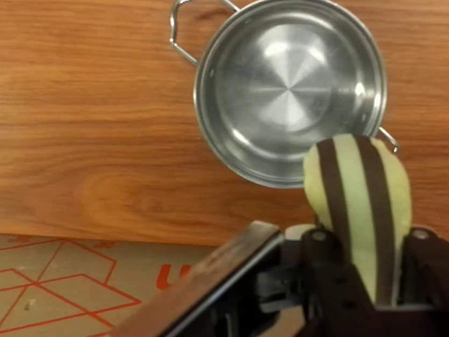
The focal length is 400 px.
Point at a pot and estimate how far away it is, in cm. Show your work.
Position in the image: (288, 91)
Endpoints: (194, 108), (375, 45)
Apparent size = √((375 − 194)² + (108 − 45)²) = 192 px
Real size ≈ 10.0 cm
Depth = focal length × real size ÷ apparent size = 400 × 10.0 ÷ 192 = 20.8 cm
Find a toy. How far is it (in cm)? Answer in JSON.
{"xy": [358, 199], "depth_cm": 13.3}
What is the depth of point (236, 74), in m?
0.223
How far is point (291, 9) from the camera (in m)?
0.201
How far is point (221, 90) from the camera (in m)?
0.223
